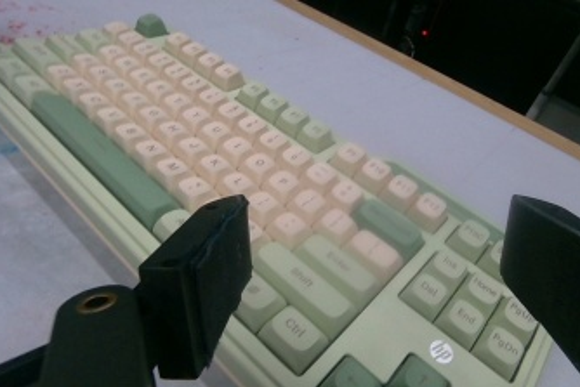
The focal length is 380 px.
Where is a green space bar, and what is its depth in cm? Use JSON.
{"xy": [146, 200], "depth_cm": 17.4}
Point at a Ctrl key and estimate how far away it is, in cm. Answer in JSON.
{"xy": [289, 334], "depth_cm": 14.3}
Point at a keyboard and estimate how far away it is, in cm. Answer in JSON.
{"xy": [381, 327], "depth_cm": 16.0}
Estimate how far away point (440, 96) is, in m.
0.419
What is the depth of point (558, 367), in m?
0.197
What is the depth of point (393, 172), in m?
0.234
